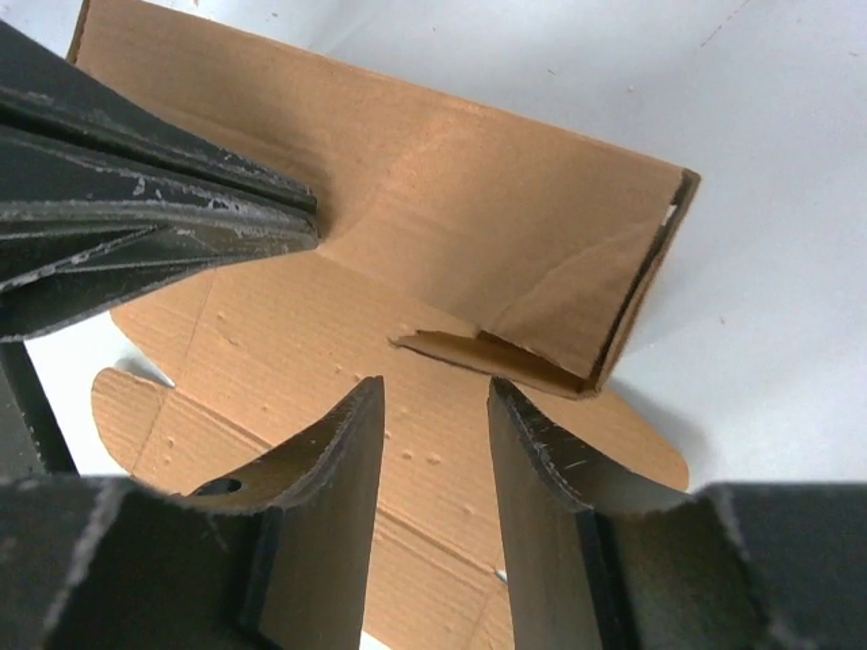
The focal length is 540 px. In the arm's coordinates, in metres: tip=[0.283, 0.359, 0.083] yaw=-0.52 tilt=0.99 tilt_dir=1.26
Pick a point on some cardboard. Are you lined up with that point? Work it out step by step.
Cardboard: at (474, 217)
Going straight down, the gripper lands at: (486, 376)
Gap right in the picture ≈ 0.016 m (measured parallel to the ground, though from here the point appears left of the landing spot)
Gap up in the picture ≈ 0.040 m
Picture right, in the arm's axes = (cos(yaw), sin(yaw)) = (cos(-0.52), sin(-0.52)) = (0.868, -0.497)
Picture up, in the arm's axes = (-sin(yaw), cos(yaw)) = (0.497, 0.868)
Move = gap right * picture right + gap up * picture up = 0.016 * (0.868, -0.497) + 0.040 * (0.497, 0.868) = (0.034, 0.027) m
Target = tip + move = (0.283, 0.359) + (0.034, 0.027) = (0.317, 0.386) m
Length of the move = sqrt(0.034^2 + 0.027^2) = 0.043 m
Lined up (within 0.02 m)? 0.043 >= 0.02, so no
